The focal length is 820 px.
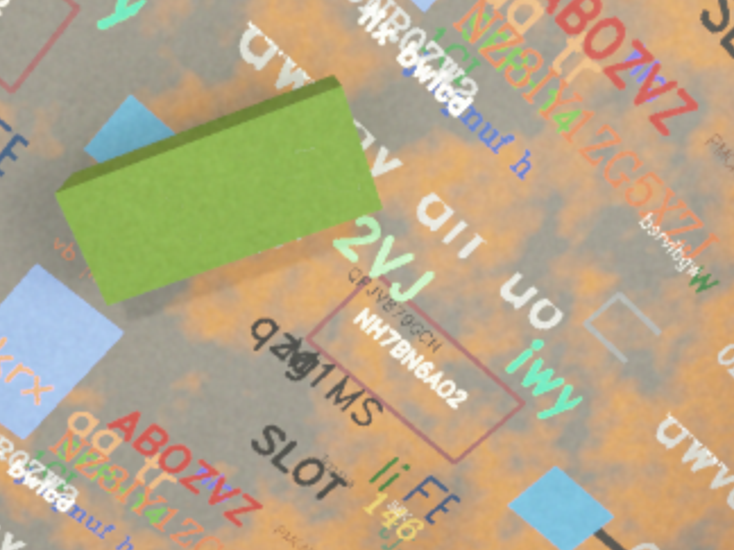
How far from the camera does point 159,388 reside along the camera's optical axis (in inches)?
12.15

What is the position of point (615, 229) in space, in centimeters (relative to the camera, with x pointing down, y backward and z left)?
(-1.6, -30.9, -8.7)

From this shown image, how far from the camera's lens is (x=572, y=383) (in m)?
0.330

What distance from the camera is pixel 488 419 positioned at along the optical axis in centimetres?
33.1

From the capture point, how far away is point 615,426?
339 mm

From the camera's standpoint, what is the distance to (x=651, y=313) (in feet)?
1.060

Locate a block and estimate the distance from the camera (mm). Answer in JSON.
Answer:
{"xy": [220, 191], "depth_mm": 257}

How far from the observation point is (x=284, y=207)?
261 millimetres

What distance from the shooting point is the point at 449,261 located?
0.305 meters

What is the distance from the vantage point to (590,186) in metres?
0.302

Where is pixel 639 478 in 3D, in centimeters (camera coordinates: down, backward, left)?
(8.1, -34.9, -10.7)

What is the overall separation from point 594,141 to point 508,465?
0.430 ft
